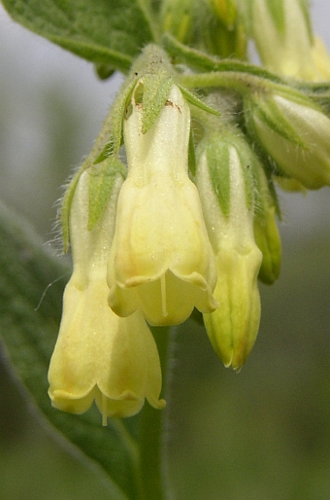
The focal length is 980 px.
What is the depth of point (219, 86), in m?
0.08
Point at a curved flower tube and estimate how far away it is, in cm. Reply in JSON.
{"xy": [99, 330], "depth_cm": 6.5}
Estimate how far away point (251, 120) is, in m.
0.07
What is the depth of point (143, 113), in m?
0.07
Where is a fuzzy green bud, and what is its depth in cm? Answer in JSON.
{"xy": [231, 246], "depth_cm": 6.9}
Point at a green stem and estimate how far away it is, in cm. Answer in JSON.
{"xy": [155, 432], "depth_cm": 8.1}
